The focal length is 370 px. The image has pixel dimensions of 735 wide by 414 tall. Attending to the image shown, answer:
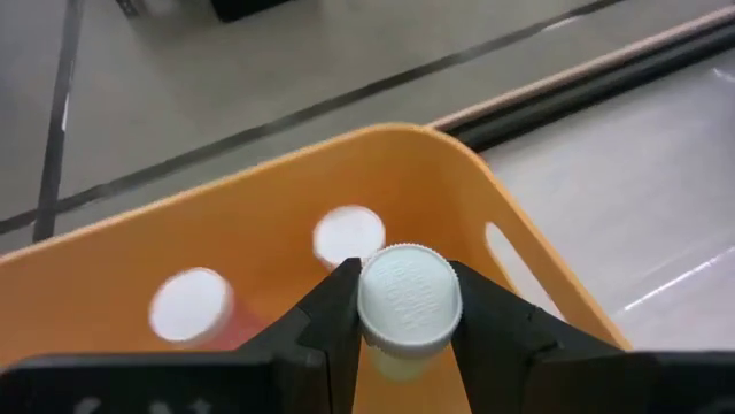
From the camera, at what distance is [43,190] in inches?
52.22

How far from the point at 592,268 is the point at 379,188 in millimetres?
118

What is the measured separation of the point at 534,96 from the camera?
0.806 ft

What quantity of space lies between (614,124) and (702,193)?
2.53 inches

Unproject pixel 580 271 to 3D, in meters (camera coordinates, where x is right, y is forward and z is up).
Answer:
(0.105, 0.186, -0.031)

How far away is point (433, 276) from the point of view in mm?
89

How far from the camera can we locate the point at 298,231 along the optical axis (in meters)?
0.164

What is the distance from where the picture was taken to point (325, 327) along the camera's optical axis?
66 mm

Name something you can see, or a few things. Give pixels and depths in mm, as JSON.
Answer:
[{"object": "white-capped medicine bottle", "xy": [410, 301], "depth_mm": 86}]

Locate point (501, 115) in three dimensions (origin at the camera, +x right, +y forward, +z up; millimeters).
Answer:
(84, 238, 61)

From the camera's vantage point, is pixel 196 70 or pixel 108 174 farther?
pixel 196 70

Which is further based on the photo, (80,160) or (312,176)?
(80,160)

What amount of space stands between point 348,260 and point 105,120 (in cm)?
169.9

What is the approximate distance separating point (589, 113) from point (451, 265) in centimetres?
21.1

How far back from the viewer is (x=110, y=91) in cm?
152.8

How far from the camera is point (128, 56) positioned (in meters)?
1.682

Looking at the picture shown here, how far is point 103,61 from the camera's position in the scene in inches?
66.27

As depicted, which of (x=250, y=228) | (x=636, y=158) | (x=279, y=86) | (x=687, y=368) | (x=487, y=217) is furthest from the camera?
(x=279, y=86)
